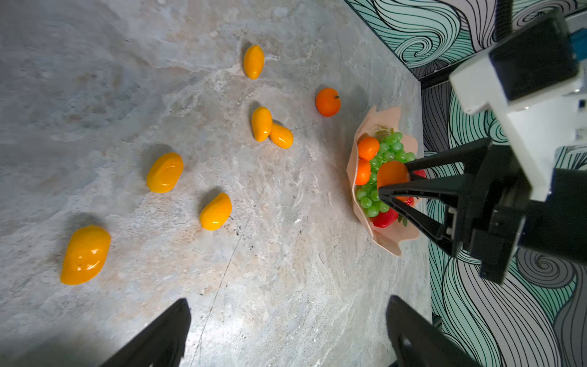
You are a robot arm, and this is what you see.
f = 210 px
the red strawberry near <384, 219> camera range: 36.6 centimeters
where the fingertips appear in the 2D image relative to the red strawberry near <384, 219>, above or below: Below
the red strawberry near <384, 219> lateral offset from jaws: Right by 17.0 centimeters
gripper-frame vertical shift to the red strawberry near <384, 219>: Down by 12.5 centimeters
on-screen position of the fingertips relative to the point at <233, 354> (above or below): Above
